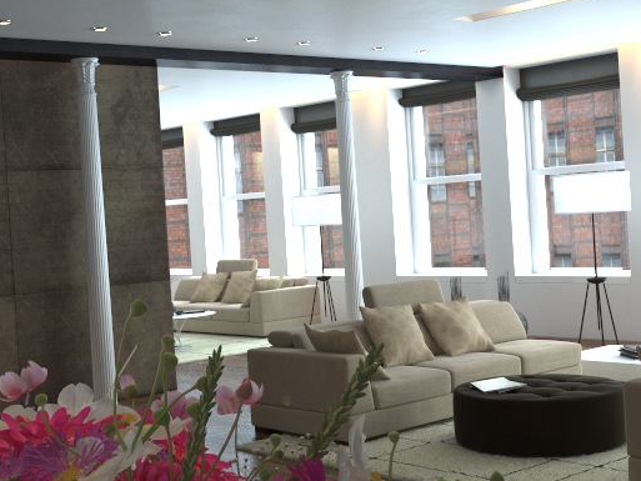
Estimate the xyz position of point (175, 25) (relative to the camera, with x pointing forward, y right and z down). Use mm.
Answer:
(8341, -1100, -1630)

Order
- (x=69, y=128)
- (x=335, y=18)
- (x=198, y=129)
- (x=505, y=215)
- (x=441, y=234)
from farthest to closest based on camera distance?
1. (x=198, y=129)
2. (x=441, y=234)
3. (x=505, y=215)
4. (x=69, y=128)
5. (x=335, y=18)

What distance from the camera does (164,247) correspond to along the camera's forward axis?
386 inches

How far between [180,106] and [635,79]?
19.1ft

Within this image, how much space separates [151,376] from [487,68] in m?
5.23

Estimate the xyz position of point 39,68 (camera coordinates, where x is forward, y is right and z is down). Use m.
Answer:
(9.00, -2.32, -1.42)

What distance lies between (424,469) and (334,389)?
3.21 ft

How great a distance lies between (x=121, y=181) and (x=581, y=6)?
4049 millimetres

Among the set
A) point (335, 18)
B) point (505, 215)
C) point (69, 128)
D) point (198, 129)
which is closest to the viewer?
point (335, 18)

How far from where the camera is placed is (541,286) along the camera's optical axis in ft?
40.3

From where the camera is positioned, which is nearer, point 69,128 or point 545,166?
point 69,128

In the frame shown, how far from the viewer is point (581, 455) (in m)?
6.51

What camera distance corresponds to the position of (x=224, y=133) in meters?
16.5

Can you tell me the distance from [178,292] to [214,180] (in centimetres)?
205

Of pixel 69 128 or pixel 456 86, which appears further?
pixel 456 86

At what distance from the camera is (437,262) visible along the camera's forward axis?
13.8 metres

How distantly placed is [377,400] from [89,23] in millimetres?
3416

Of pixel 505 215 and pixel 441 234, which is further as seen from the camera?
pixel 441 234

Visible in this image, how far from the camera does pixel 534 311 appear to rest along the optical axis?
12373 millimetres

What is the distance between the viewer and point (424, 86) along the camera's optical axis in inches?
540

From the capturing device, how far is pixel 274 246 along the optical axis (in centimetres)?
1551

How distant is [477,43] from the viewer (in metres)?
10.4

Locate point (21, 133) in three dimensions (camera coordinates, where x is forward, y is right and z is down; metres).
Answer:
(8.87, -2.43, -0.87)
